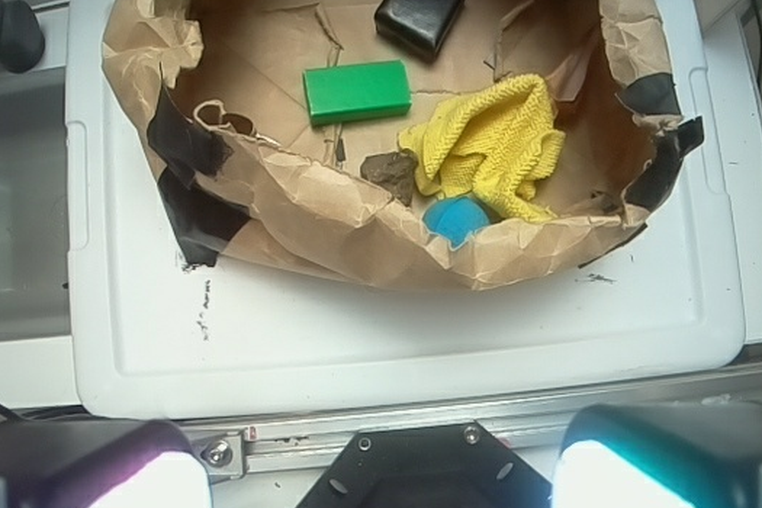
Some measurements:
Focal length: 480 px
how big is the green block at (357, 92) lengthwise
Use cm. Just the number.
6.1
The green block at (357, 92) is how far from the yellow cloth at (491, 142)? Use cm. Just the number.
8.3
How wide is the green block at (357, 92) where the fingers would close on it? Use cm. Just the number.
3.2
